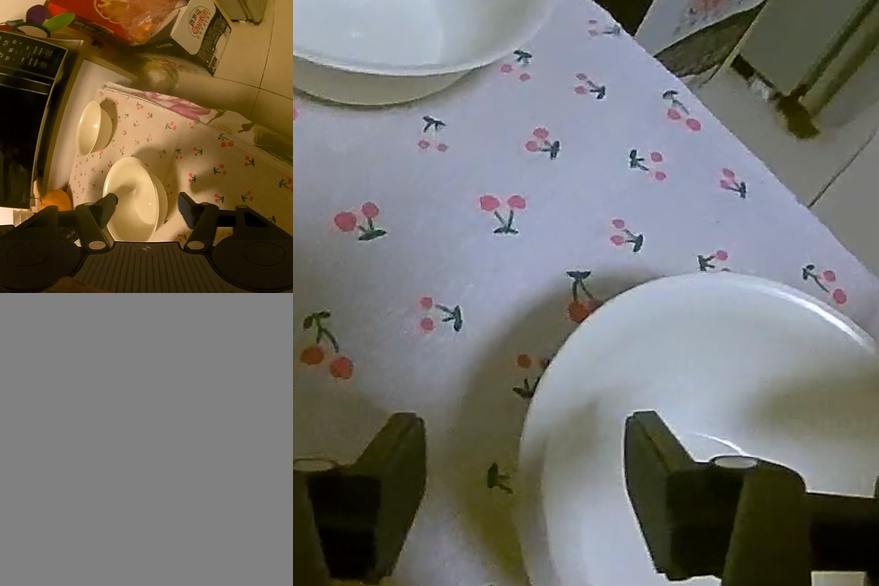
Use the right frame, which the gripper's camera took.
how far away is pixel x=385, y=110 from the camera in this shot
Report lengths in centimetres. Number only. 22.6
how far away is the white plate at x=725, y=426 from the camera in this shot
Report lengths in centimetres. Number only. 20.7
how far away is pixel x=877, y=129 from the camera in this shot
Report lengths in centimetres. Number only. 88.3
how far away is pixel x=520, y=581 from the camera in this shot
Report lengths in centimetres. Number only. 17.5
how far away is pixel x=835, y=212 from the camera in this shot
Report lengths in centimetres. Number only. 78.5
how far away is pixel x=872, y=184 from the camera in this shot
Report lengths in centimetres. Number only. 83.5
